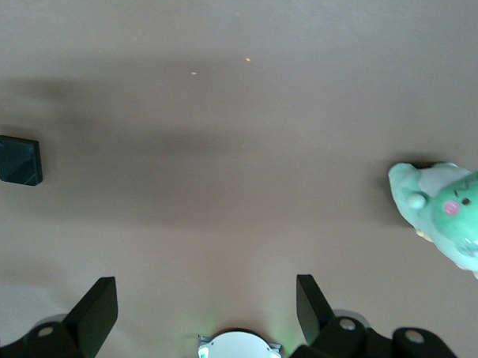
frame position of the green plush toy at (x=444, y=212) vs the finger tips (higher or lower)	Higher.
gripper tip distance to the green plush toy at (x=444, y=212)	34.6 centimetres.
